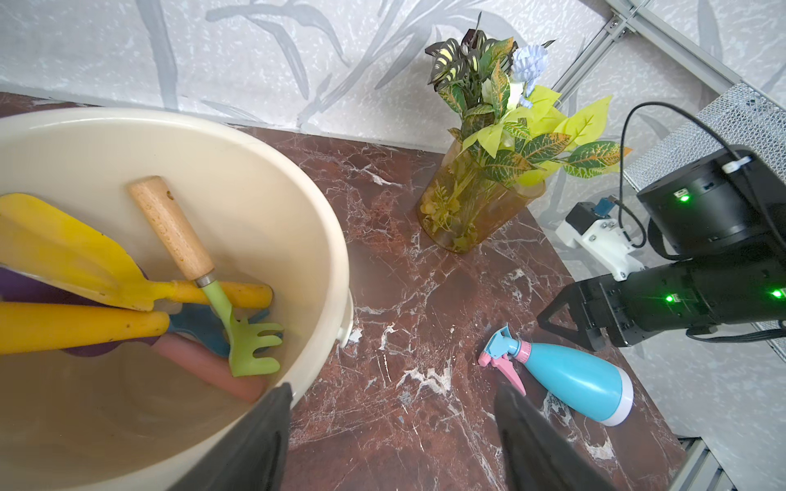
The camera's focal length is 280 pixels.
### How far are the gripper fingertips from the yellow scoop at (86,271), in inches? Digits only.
8.2

